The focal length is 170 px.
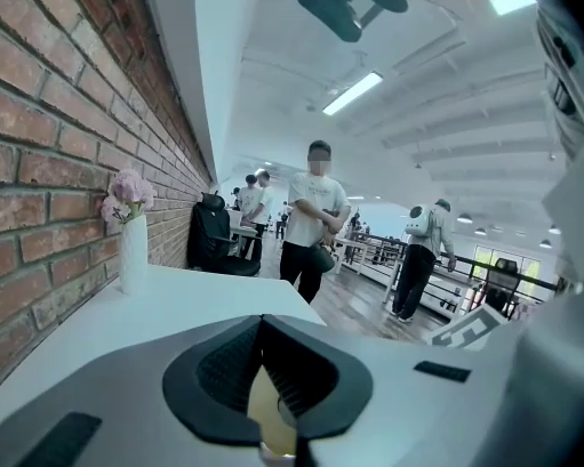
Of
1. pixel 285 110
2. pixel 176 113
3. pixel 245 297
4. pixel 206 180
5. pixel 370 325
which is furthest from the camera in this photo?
pixel 285 110

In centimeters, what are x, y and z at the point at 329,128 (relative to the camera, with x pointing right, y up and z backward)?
(88.9, 230.3, -349.6)

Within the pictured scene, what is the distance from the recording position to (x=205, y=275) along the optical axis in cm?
54.7

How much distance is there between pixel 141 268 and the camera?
1.018ft

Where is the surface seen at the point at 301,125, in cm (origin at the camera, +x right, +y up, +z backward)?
(25.0, 225.1, -327.4)

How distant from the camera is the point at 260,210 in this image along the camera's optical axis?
2754 mm

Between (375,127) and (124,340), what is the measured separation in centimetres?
456.3

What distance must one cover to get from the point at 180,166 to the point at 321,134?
3.446 meters

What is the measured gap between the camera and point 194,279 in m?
0.496

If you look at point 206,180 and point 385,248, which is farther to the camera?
point 385,248

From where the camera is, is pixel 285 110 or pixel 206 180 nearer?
pixel 206 180

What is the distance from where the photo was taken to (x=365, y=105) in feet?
9.049

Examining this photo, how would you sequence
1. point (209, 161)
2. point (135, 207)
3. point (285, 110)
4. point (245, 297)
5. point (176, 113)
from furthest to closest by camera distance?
point (285, 110) → point (209, 161) → point (176, 113) → point (245, 297) → point (135, 207)

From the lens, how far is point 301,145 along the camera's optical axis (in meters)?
3.391

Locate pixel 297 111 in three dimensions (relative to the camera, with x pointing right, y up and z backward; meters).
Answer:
(0.179, 2.327, -2.918)

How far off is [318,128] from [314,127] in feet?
0.266

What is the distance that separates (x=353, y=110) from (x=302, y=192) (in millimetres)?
3024

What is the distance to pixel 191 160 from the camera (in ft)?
3.433

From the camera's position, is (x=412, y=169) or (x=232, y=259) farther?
(x=412, y=169)

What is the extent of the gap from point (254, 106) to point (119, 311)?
3.754 metres

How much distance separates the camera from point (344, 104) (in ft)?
7.386

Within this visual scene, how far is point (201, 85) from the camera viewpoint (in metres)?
0.427

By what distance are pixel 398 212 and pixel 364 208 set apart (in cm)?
98.2
